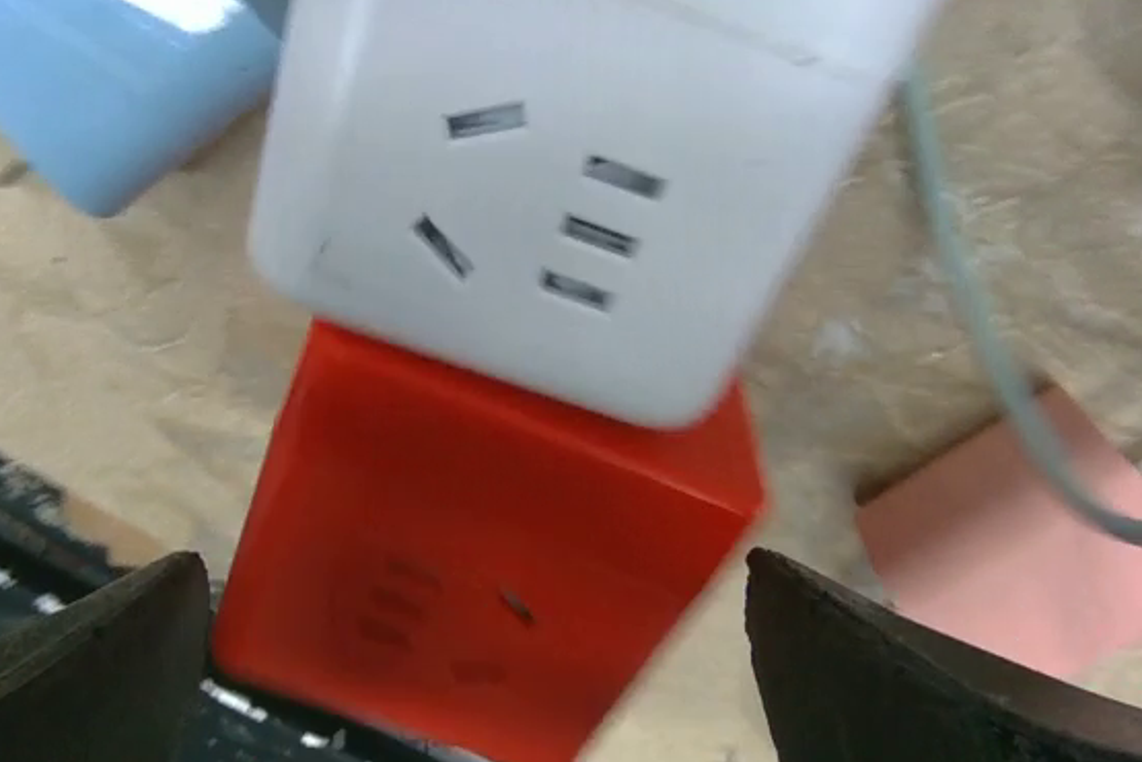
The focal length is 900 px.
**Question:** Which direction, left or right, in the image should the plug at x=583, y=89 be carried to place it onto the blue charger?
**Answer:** left

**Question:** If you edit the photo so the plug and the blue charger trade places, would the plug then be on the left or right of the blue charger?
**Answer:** left

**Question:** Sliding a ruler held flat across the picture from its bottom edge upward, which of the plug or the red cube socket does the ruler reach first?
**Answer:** the red cube socket

